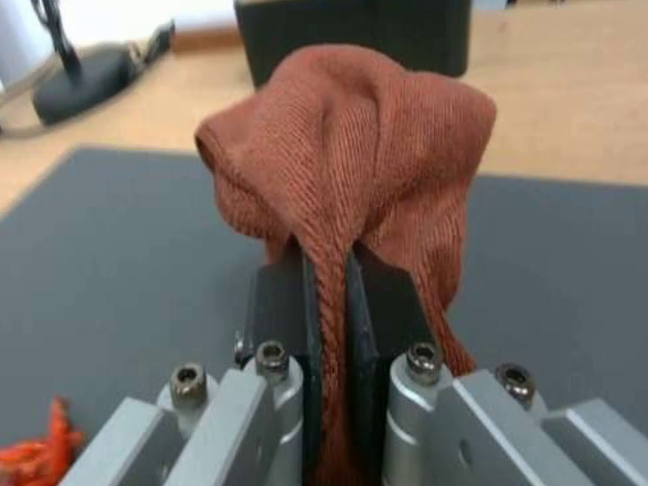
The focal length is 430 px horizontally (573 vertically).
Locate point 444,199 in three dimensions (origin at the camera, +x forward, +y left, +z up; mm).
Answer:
(144, -39, 10)

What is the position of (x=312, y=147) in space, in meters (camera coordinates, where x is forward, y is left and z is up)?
(0.132, 0.003, 0.022)

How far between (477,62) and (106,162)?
374mm

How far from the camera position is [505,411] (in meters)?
0.073

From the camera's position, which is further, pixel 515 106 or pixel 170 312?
pixel 515 106

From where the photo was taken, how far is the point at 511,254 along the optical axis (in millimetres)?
260

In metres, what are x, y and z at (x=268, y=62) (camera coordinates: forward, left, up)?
(0.449, 0.058, 0.142)

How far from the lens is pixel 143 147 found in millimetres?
431

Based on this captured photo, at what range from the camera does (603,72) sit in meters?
0.371

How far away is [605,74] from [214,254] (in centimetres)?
33.2

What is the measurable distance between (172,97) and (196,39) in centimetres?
12.9

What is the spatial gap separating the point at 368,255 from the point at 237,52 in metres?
0.493

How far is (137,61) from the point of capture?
22.75 inches

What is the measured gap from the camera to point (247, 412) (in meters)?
0.072

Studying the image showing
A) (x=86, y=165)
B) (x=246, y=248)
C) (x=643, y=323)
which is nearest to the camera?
(x=643, y=323)

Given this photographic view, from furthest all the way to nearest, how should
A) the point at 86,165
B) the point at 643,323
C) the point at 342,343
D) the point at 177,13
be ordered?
1. the point at 177,13
2. the point at 86,165
3. the point at 643,323
4. the point at 342,343

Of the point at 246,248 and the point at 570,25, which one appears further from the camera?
the point at 570,25

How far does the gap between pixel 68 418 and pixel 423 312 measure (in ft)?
0.738

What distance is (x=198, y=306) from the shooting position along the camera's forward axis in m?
0.273

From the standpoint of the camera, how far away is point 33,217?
1.261 ft

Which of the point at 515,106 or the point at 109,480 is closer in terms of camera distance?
the point at 109,480

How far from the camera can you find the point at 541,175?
302 millimetres

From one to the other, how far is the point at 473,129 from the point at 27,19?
3.071 ft
